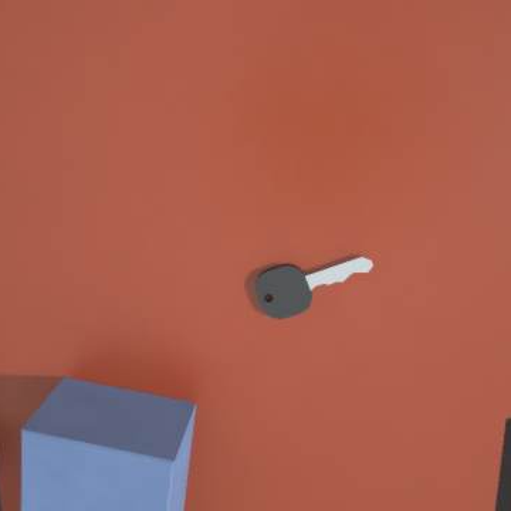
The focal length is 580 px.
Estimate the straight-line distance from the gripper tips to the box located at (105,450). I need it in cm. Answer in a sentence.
The distance separating the box located at (105,450) from the fingertips is 15.2 cm.

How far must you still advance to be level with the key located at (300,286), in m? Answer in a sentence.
Measured along the approach axis, the fingertips are short of the key located at (300,286) by 0.148 m.

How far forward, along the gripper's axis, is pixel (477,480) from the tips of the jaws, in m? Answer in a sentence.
The approach-axis offset between the TCP and pixel (477,480) is 0.142 m.

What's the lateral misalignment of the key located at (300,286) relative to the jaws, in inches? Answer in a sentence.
Centering the tool tip on the key located at (300,286) calls for a sideways translation of 1.0 in to the right.

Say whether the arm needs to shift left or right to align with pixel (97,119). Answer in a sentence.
Pixel (97,119) lies to the gripper's left.

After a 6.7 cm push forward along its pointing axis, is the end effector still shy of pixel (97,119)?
Yep.

